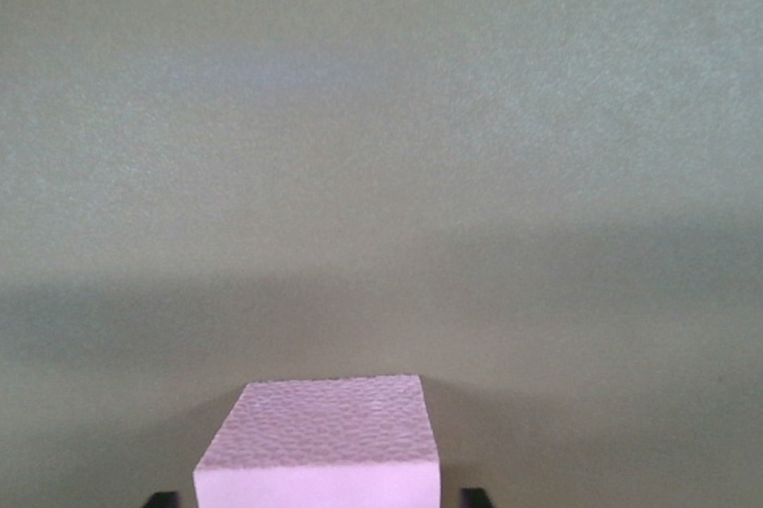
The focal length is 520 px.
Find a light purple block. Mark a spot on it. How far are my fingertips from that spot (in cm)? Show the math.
Where the fingertips would meet: at (321, 500), depth: about 16.4 cm
Light purple block: at (320, 477), depth: about 11.7 cm
Ahead = object depth - fingertip depth = 11.7 - 16.4 = -4.7 cm
Right of the fingertips: about 0.3 cm
Down from the fingertips: about -2.2 cm
Straight-line distance = sqrt(ahead^2 + right^2 + down^2) = sqrt((-4.7)^2 + 0.3^2 + (-2.2)^2) = 5.2 cm
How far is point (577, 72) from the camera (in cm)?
15.7
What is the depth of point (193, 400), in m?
0.183
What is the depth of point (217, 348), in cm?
17.9
